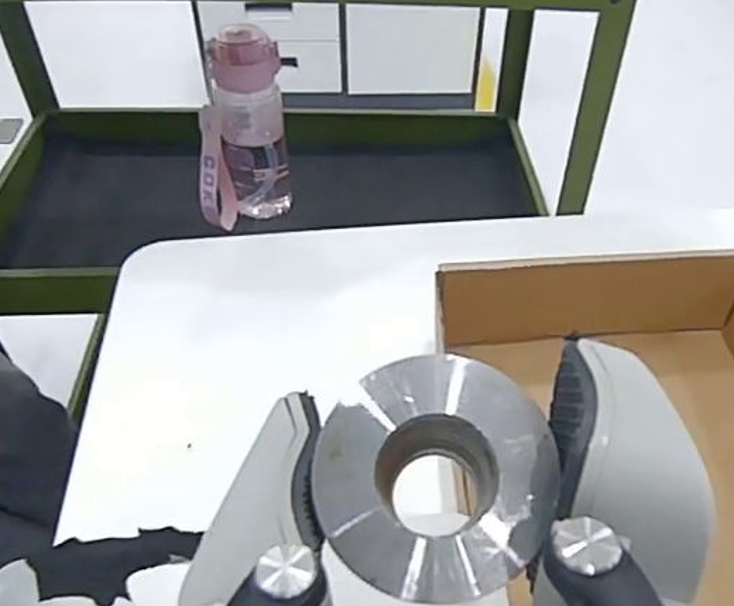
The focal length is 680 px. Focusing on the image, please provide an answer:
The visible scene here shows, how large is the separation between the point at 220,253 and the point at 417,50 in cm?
165.9

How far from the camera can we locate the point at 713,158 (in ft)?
5.731

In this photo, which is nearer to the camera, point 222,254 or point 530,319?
point 530,319

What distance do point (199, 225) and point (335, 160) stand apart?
0.209 m

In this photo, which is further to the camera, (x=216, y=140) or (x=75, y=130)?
(x=75, y=130)

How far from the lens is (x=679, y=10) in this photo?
249.7 cm

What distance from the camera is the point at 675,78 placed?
2103 mm

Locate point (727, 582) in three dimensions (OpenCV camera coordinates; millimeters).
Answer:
(190, 148, 321)

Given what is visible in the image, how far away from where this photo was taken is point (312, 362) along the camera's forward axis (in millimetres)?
467

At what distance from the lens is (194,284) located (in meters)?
0.532

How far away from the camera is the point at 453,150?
98.7 centimetres

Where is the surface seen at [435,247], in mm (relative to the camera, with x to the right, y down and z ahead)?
(52, -43, 544)

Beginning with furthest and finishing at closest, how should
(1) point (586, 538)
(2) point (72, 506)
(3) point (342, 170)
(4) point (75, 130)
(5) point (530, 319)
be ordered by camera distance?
(4) point (75, 130)
(3) point (342, 170)
(5) point (530, 319)
(2) point (72, 506)
(1) point (586, 538)

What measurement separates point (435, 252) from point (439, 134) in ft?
1.625

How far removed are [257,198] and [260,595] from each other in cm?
82.8

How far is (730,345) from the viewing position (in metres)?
0.442

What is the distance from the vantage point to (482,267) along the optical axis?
1.378ft

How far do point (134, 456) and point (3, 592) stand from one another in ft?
0.529

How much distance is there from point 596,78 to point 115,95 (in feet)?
5.850

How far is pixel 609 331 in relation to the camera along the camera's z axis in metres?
0.456

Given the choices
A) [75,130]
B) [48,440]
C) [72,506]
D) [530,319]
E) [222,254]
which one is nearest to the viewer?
[72,506]

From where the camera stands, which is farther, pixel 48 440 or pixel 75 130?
pixel 75 130

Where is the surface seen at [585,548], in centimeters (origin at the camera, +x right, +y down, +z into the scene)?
(2.7, 3.2, 8.2)
